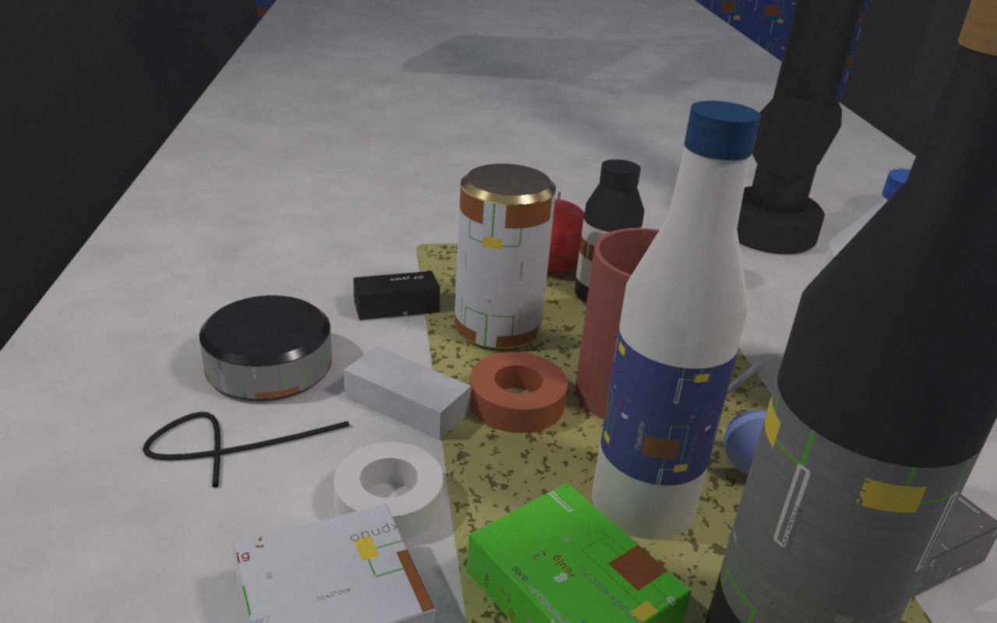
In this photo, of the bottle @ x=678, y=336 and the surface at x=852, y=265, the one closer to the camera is the surface at x=852, y=265.
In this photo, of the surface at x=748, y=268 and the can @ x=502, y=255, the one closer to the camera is the can @ x=502, y=255.
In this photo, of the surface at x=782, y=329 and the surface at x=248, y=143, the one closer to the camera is the surface at x=782, y=329.
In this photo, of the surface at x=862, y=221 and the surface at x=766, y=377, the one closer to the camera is the surface at x=862, y=221.
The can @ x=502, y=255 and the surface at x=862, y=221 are 8.9 inches apart.
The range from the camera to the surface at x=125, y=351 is 22.5 inches.
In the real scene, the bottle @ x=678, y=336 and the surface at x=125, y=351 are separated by 15.4 inches, point to point.
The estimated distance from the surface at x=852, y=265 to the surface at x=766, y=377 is 12.8 inches.
